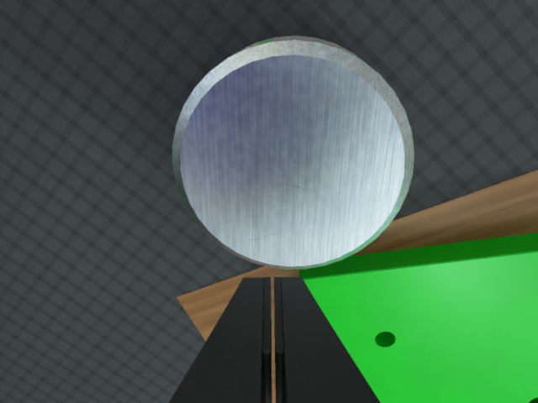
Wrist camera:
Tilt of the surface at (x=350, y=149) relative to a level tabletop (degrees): 0
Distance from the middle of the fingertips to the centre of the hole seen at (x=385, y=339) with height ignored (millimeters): 82
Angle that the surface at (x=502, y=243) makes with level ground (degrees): 90
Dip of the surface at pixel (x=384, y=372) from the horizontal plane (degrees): 0
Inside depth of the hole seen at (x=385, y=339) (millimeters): 6
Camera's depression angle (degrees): 65
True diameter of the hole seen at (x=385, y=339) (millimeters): 10
